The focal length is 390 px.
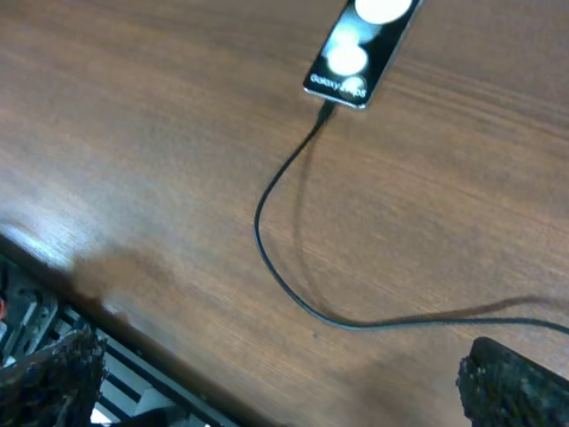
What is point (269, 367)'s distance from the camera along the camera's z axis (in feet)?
1.090

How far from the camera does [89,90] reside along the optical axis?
1.555ft

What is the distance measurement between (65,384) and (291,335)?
0.268 m

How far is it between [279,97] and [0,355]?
14.93 inches

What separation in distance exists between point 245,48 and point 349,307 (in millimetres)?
299

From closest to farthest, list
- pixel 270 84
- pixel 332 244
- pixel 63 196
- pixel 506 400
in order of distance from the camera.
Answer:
pixel 506 400 < pixel 332 244 < pixel 270 84 < pixel 63 196

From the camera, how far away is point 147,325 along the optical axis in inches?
14.69

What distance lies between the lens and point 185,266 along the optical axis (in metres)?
0.378

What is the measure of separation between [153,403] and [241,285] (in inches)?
5.03

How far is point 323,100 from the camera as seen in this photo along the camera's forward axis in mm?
384

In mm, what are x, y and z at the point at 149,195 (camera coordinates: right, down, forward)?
(-143, -20, 410)

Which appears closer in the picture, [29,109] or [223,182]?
[223,182]

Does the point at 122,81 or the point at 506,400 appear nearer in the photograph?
the point at 506,400

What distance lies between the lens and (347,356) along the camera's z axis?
1.042 ft

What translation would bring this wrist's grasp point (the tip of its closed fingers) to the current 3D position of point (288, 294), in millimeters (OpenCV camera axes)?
(4, 38, 249)

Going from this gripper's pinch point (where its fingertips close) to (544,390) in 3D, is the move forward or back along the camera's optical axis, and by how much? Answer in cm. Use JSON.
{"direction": "back", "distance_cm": 2.7}

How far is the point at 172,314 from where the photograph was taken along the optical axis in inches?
14.53

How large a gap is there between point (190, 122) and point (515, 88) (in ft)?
1.044

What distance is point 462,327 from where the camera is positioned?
0.986 ft

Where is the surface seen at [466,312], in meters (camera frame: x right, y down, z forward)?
(0.144, 0.078, 0.303)

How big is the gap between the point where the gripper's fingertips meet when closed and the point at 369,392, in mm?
248

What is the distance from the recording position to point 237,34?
1.426ft

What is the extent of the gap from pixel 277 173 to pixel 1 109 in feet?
1.330

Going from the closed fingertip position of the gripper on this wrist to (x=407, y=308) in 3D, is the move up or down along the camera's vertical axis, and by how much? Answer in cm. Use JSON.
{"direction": "down", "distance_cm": 4.4}

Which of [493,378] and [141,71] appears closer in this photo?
[493,378]

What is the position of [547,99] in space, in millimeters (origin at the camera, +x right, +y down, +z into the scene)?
(226, -98, 327)

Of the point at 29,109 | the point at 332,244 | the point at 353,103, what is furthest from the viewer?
the point at 29,109
